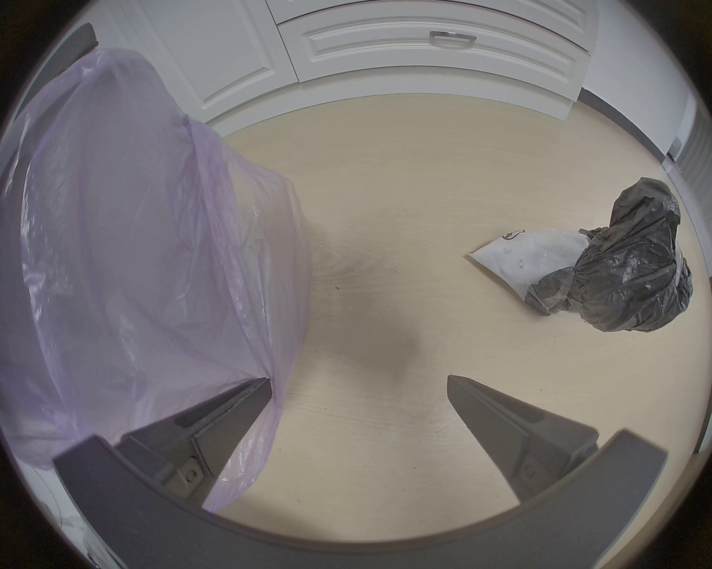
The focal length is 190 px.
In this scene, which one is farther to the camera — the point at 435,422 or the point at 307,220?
the point at 307,220

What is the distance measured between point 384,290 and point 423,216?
11.1 centimetres

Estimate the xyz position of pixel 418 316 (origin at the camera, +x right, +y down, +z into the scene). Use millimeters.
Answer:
(64, 32, 191)

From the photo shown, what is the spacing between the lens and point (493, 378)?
15.3 centimetres

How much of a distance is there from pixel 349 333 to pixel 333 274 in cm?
7.2

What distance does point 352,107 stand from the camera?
389mm

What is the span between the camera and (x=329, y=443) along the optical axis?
16.1cm

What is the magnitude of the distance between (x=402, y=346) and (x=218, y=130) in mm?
878

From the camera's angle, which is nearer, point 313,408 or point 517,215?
point 313,408

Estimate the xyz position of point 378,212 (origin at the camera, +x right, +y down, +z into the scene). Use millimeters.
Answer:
(31, -97, 246)

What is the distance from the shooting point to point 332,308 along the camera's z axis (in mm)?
212

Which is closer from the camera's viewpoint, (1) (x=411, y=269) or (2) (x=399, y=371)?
(2) (x=399, y=371)

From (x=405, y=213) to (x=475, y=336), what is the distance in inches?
6.62

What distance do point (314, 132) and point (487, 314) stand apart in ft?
1.59

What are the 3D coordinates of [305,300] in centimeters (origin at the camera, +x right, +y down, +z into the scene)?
(-5.8, 1.9, 21.8)

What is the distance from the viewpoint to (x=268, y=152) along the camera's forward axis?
14.65 inches

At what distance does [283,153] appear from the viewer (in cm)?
35.3

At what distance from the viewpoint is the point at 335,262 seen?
0.760 feet

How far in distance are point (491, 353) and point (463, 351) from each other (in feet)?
0.10

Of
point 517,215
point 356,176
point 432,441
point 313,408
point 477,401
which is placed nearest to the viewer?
point 477,401

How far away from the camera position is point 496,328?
169 mm

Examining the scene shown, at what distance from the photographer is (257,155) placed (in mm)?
381

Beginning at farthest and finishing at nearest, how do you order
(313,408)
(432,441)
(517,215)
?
(517,215) > (313,408) > (432,441)
